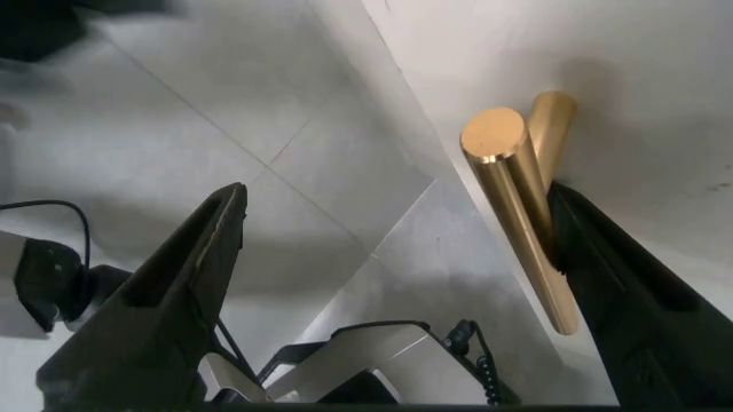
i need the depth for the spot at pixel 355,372 78.5 centimetres
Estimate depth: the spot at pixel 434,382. 75.9 centimetres
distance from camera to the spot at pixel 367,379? 78.7 centimetres
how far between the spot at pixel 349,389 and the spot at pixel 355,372 3.9 centimetres
